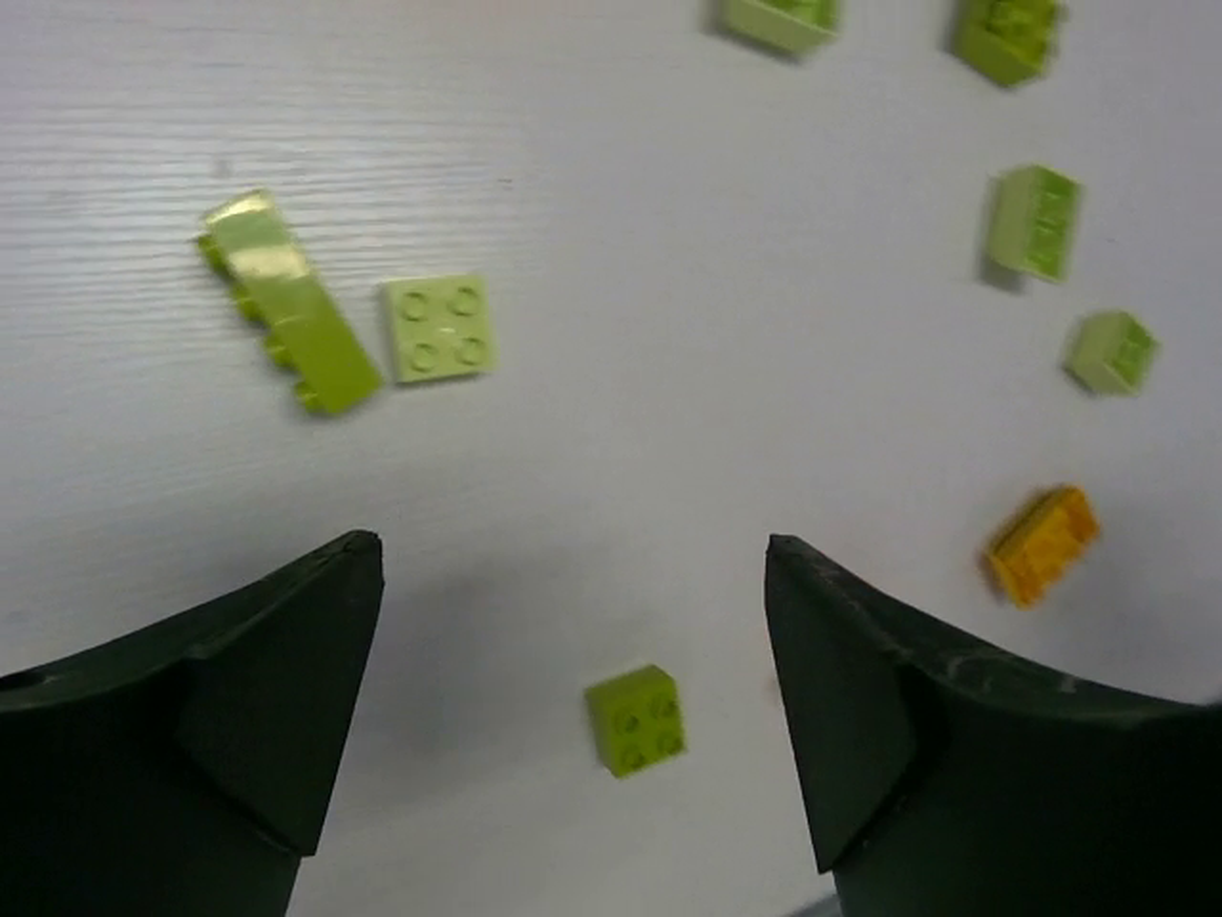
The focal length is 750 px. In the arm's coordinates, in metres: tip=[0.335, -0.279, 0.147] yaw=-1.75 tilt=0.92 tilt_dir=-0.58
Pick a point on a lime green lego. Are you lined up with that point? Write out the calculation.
Lime green lego: at (634, 707)
Going straight down, the gripper lands at: (419, 493)
Offset right in the image ≈ 0.077 m
Offset up in the image ≈ -0.085 m
Image right, in the arm's axes = (cos(yaw), sin(yaw)) = (cos(-1.75), sin(-1.75)) = (-0.178, -0.984)
Image up, in the arm's axes = (-sin(yaw), cos(yaw)) = (0.984, -0.178)
Move = offset right × image right + offset up × image up = 0.077 × (-0.178, -0.984) + (-0.085) × (0.984, -0.178) = (-0.097, -0.061) m
Target = tip + move = (0.335, -0.279) + (-0.097, -0.061) = (0.238, -0.340) m
Distance to move = √((-0.097)² + (-0.061)²) = 0.115 m
Lined up (within 0.02 m)? 0.115 ≥ 0.02, so no
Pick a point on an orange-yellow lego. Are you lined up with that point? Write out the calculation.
Orange-yellow lego: at (1033, 553)
Going straight down, the gripper lands at: (419, 493)
Offset right in the image ≈ 0.297 m
Offset up in the image ≈ -0.041 m
Image right, in the arm's axes = (cos(yaw), sin(yaw)) = (cos(-1.75), sin(-1.75)) = (-0.178, -0.984)
Image up, in the arm's axes = (-sin(yaw), cos(yaw)) = (0.984, -0.178)
Move = offset right × image right + offset up × image up = 0.297 × (-0.178, -0.984) + (-0.041) × (0.984, -0.178) = (-0.093, -0.285) m
Target = tip + move = (0.335, -0.279) + (-0.093, -0.285) = (0.242, -0.564) m
Distance to move = √((-0.093)² + (-0.285)²) = 0.300 m
Lined up (within 0.02 m)? 0.300 ≥ 0.02, so no
